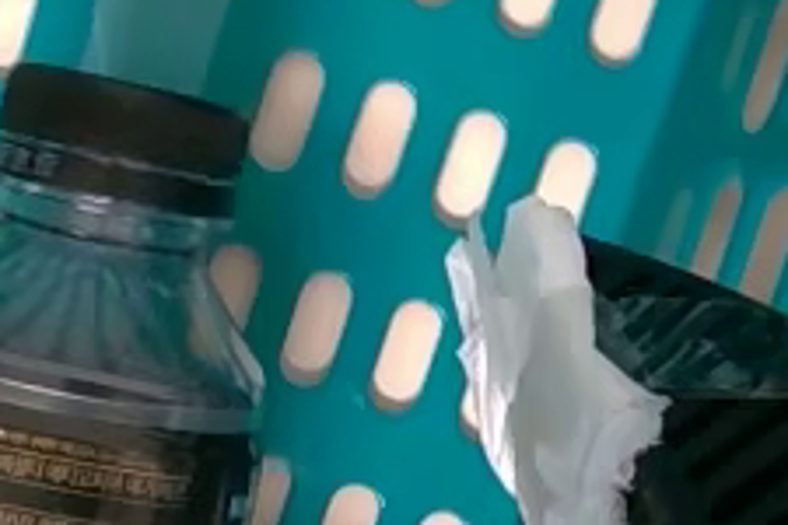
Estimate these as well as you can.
[request] What's the distance from my viewpoint to the black cap? I need it in cm. Just the number.
[reply] 20.5
[request] how wide would u say the black cap is
I need it in cm. Just the number.
[reply] 1.7
[request] Sanity check: how long is the black cap really? I need it in cm. Just the number.
[reply] 3.8
